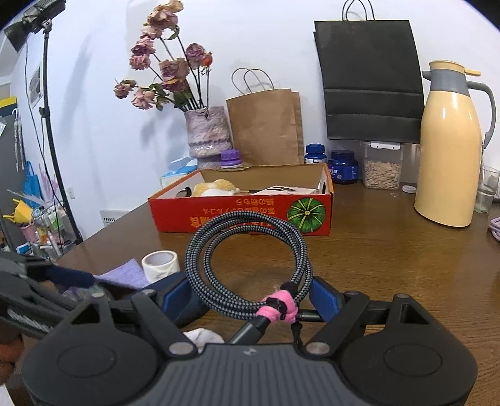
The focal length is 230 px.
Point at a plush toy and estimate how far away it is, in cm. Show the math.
Pixel: (221, 186)
Edges: (194, 188), (235, 186)
Span in pixels = sqrt((235 - 194)^2 + (188 - 186)^2) = 41 px
Real span ≈ 9.4 cm
Depth = focal length * real span / span in pixels = 230 * 9.4 / 41 = 52.7 cm
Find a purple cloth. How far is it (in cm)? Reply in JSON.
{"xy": [129, 275], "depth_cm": 30.2}
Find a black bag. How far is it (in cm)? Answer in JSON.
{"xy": [368, 61], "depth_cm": 38.9}
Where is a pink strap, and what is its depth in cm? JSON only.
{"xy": [268, 312], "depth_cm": 10.8}
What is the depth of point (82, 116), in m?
0.94
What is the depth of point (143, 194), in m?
1.00
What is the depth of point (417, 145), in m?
0.51
